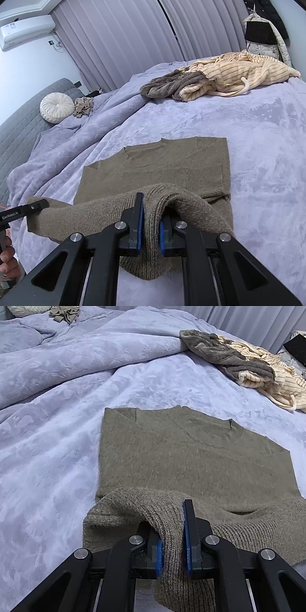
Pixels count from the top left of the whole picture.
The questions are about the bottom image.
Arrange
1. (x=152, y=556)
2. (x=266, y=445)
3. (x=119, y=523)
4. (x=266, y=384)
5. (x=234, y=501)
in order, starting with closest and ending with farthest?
1. (x=152, y=556)
2. (x=119, y=523)
3. (x=234, y=501)
4. (x=266, y=445)
5. (x=266, y=384)

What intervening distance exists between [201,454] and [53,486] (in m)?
0.263

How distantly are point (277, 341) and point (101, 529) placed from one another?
2120 mm

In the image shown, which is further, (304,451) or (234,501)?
(304,451)

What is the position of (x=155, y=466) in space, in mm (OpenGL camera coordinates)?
(5, -12, -294)

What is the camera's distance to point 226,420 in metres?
0.404

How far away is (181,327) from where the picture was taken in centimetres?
76.6

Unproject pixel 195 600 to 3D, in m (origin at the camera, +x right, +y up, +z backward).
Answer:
(0.020, -0.078, -0.073)

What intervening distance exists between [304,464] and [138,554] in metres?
0.538

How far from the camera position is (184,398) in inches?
16.10

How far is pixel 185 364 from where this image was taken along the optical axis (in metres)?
0.533

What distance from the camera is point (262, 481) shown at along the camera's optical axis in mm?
319

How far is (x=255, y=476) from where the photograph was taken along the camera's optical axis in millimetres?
323

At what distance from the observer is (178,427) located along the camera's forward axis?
13.94 inches

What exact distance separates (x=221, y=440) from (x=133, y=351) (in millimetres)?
350

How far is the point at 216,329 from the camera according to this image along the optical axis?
998 mm

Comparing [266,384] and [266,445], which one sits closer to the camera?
[266,445]
